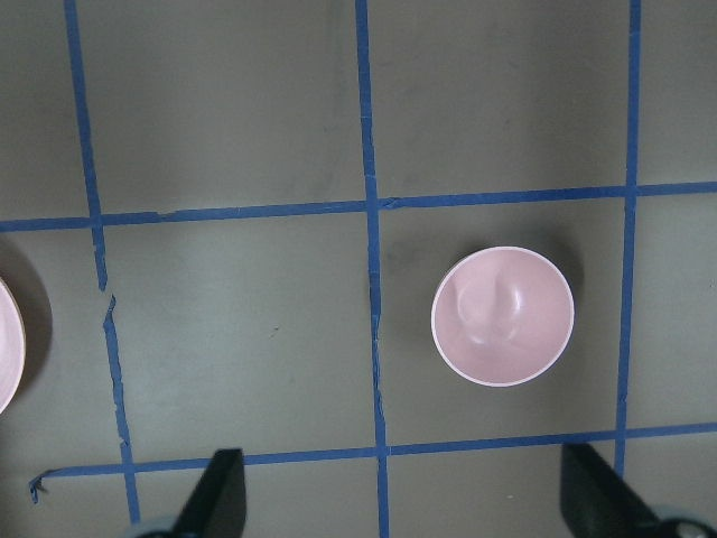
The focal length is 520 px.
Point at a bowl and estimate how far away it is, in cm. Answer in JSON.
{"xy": [504, 308], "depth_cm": 47.7}
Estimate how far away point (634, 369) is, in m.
0.495
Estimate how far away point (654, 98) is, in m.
0.454
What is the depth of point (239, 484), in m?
0.140
